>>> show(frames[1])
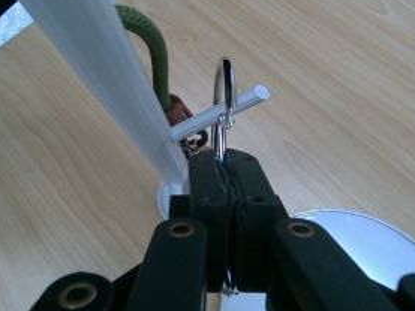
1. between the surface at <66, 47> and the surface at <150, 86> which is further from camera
the surface at <150, 86>
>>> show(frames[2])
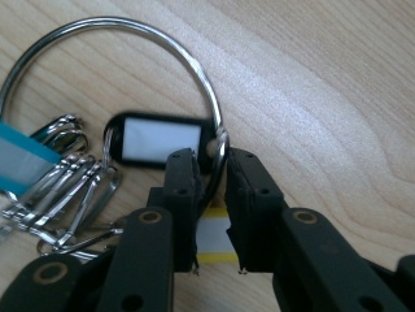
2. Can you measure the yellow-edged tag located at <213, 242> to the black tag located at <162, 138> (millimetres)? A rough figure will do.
42 mm
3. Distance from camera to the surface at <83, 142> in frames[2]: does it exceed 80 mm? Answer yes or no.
yes
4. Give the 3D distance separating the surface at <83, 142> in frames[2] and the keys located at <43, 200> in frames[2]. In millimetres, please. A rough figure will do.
25 mm
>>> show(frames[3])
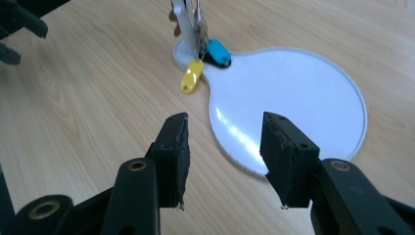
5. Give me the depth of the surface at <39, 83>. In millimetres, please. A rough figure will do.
332 mm
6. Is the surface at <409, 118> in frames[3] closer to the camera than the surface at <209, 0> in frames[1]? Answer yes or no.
yes
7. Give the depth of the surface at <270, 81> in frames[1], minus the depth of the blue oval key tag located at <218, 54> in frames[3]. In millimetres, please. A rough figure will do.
42 mm
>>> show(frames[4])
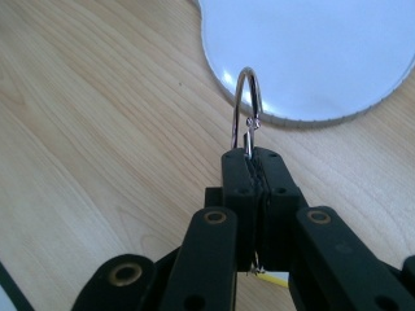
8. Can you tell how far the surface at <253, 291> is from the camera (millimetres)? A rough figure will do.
195 mm
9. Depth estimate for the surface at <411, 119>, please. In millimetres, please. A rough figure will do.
196 mm
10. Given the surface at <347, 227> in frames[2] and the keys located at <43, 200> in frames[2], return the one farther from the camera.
the surface at <347, 227> in frames[2]
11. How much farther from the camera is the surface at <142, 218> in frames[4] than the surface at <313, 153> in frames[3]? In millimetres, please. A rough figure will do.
152 mm
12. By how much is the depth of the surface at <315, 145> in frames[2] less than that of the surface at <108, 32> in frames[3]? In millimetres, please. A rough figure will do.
246 mm
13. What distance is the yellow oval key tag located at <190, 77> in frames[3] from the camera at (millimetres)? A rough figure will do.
279 mm
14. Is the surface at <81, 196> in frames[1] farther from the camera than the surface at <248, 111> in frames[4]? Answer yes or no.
yes
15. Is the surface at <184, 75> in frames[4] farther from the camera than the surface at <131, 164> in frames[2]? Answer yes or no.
yes
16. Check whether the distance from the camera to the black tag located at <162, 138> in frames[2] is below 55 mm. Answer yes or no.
no
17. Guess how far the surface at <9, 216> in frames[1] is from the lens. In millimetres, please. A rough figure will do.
305 mm
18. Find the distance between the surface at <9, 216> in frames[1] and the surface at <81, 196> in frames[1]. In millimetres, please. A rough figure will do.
75 mm
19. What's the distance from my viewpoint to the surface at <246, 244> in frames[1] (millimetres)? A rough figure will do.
81 mm
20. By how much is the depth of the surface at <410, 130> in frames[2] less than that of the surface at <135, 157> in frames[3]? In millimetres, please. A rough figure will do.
131 mm
